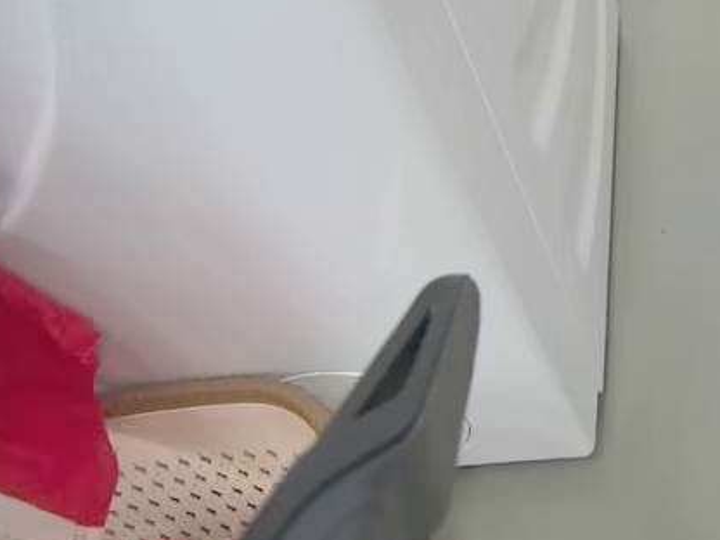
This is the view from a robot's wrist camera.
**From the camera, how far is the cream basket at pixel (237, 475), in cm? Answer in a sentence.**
From the viewpoint of this photo, the cream basket at pixel (237, 475) is 44.9 centimeters away.

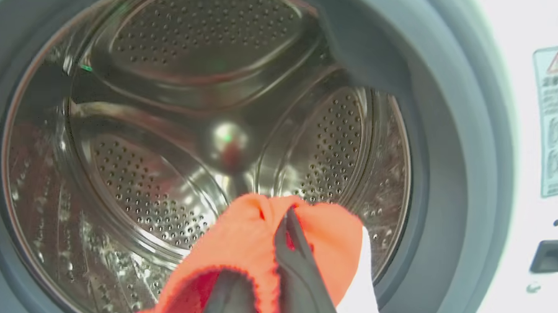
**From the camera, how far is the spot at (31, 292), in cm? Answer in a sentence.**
From the viewpoint of this photo, the spot at (31, 292) is 21.7 centimeters away.

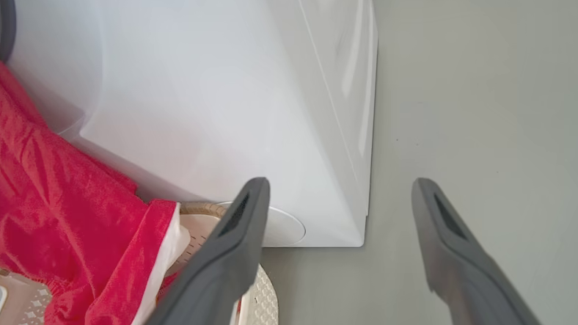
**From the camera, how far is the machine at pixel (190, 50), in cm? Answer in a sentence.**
From the viewpoint of this photo, the machine at pixel (190, 50) is 21.3 centimeters away.

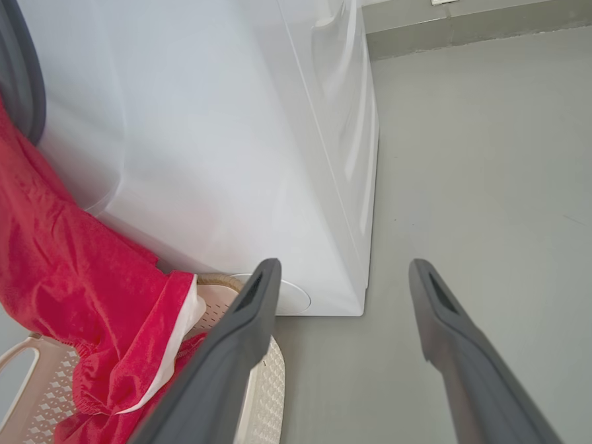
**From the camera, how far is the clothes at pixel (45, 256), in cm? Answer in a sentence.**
From the viewpoint of this photo, the clothes at pixel (45, 256) is 27.9 centimeters away.

